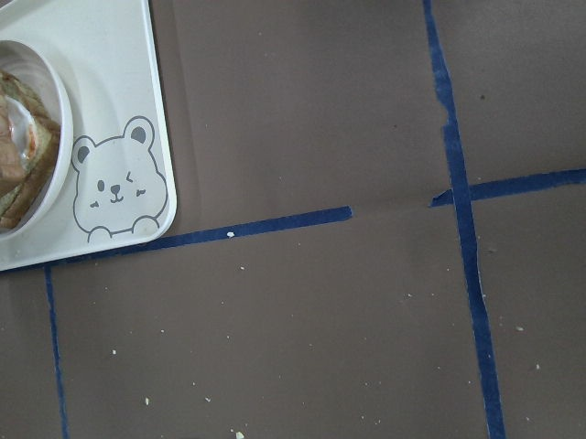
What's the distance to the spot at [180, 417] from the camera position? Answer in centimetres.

Roughly 36.0 cm from the viewpoint.

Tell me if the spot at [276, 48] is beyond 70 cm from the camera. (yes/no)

No

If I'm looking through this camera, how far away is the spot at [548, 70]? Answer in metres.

Approximately 0.246 m.

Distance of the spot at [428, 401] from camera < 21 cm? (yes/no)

No

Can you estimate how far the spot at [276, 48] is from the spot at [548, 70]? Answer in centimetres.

18.2 cm

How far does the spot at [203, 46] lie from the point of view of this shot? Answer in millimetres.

347 mm.

